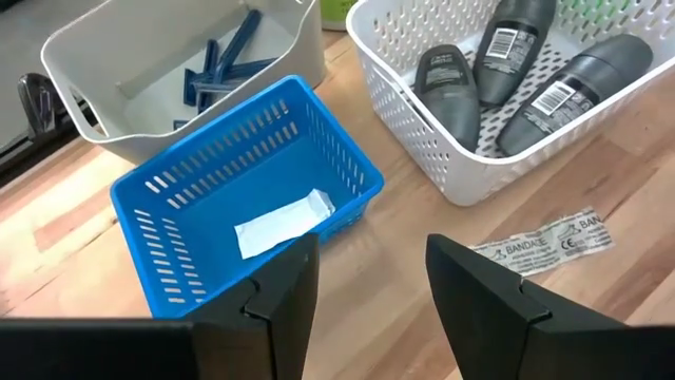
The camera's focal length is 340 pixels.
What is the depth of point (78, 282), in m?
0.269
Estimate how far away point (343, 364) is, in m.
0.218
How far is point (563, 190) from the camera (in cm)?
24.2
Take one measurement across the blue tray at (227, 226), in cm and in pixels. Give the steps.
True span ≈ 15.2 cm
Edge pixels: (134, 263), (347, 135)
Span in the image = √((347 − 134)² + (263 − 135)²) = 249 px
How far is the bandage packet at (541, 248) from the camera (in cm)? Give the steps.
True span ≈ 2.6 cm
Edge pixels: (536, 230), (548, 269)
Span in the image = √((548 − 536)² + (269 − 230)²) = 41 px
Depth = focal length × true span ÷ span in the image = 340 × 2.6 ÷ 41 = 21.6 cm
